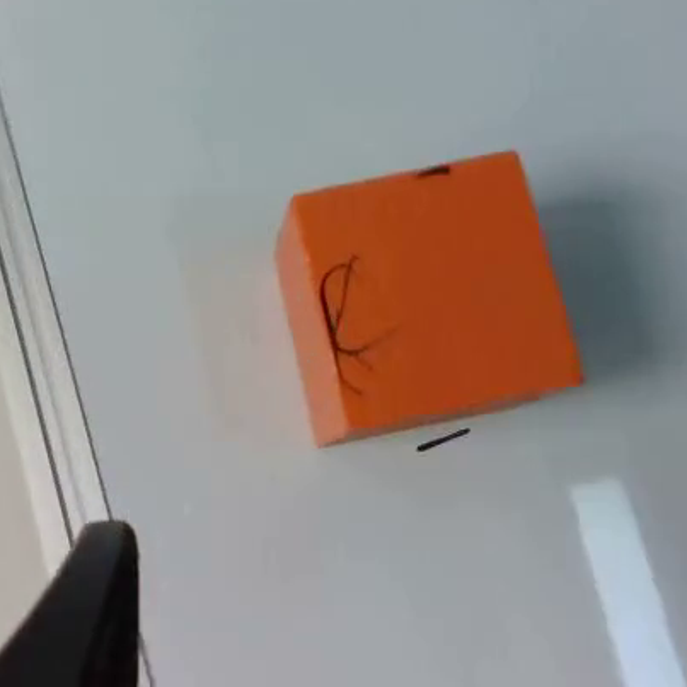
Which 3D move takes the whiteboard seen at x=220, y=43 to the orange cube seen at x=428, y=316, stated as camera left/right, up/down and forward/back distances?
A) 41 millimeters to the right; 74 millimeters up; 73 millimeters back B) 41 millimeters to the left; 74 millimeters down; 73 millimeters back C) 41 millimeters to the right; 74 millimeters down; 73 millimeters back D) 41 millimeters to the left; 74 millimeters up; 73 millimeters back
C)
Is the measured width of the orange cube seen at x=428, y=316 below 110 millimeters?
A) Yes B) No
A)
